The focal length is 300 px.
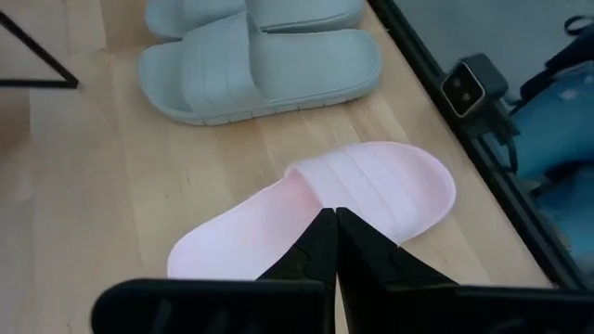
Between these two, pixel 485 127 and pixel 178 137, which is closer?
pixel 485 127

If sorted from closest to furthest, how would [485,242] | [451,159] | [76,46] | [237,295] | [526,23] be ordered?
[237,295] < [485,242] < [451,159] < [76,46] < [526,23]

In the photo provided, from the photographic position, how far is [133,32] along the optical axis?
0.377 metres

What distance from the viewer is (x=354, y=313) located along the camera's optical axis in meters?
0.073

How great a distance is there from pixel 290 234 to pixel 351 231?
175 mm

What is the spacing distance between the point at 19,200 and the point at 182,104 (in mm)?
185

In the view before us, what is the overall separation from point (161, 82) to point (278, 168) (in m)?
0.154

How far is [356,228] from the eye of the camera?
87mm

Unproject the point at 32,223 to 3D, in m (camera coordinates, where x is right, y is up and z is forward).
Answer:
(-0.256, -0.050, 0.285)

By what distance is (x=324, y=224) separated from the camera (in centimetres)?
8.9

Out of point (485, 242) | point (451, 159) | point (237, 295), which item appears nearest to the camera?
point (237, 295)

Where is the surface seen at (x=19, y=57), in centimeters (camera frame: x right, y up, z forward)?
(-34.2, 13.9, 36.5)

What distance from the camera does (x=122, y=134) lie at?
32.0cm

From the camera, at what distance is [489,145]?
292mm

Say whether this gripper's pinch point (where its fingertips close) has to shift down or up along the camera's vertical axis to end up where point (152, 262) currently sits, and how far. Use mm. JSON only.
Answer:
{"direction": "down", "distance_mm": 63}

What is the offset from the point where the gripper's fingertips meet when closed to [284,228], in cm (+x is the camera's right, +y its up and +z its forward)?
(-2.3, -3.0, 14.6)

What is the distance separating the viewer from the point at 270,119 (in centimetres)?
32.4

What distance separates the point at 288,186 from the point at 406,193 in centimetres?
9.9

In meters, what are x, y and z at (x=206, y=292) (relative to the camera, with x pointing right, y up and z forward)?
(-0.011, -0.014, 0.035)

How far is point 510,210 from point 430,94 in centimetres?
14.4

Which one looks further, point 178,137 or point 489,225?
point 178,137

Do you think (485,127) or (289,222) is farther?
(485,127)

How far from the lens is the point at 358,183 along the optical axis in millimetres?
237

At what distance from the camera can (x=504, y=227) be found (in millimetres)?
276

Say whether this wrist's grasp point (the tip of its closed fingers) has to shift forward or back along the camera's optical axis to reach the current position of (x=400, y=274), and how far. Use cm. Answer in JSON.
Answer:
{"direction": "back", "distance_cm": 4.8}

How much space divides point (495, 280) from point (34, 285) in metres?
0.404

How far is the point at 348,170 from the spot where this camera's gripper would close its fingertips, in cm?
13.8
